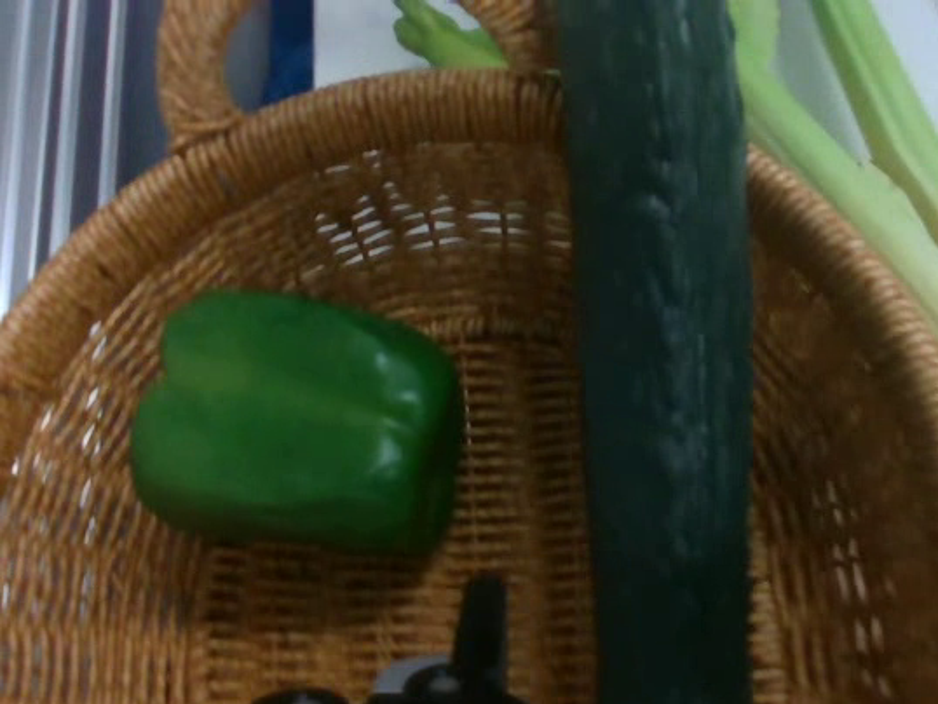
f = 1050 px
For a 4 cm opening, is the green bell pepper narrow enough? Yes or no?
=> No
What is the depth value of the cucumber? Give it in cm.
=> 23.1 cm
